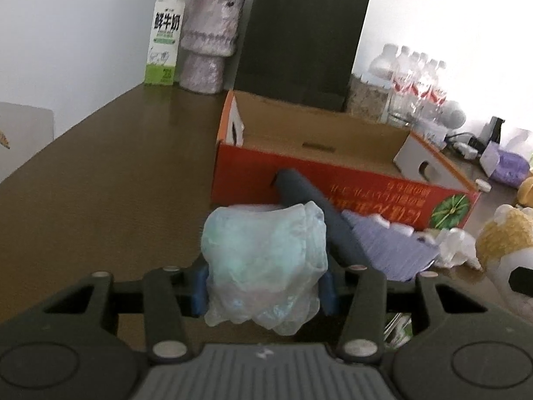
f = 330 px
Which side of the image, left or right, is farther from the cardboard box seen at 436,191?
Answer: left
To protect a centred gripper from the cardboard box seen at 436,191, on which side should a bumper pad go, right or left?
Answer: right
